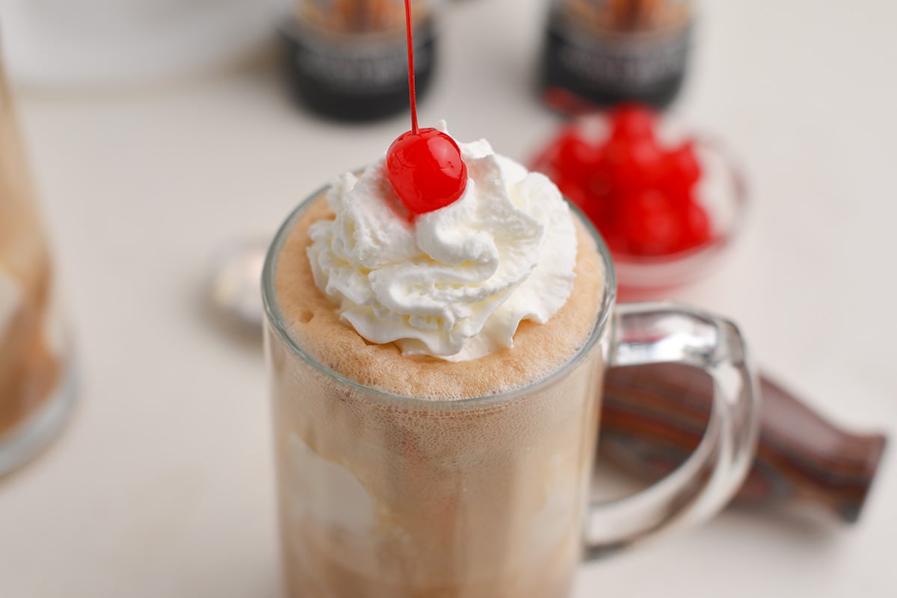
how far is it the whipped cream swirl located at (448, 257) to the clear glass handle located at (719, 434)
The distance separating the whipped cream swirl located at (448, 257) and the clear glass handle located at (719, 434) is roughly 0.104 m.
Please report the distance between the lens and the clear glass handle.
The camera depth at the clear glass handle is 0.401 m.
Depth reading at the whipped cream swirl?
Looking through the camera, the whipped cream swirl is about 0.333 m away.
